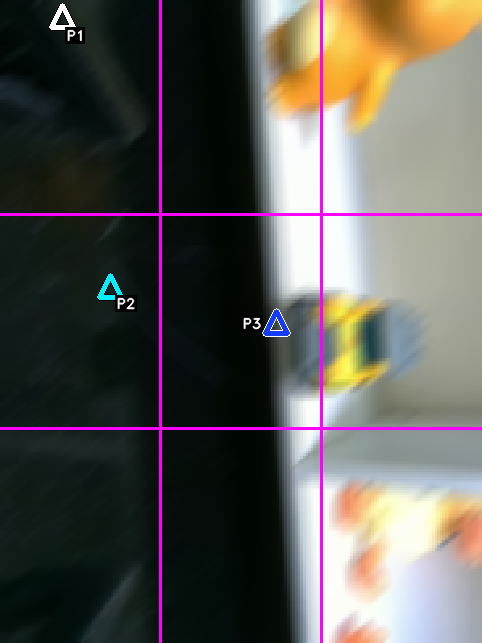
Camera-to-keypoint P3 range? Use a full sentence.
Seen from the camera, keypoint P3 lies at a depth of 305 mm.
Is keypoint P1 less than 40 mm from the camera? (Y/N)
N
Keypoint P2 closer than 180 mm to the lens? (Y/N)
N
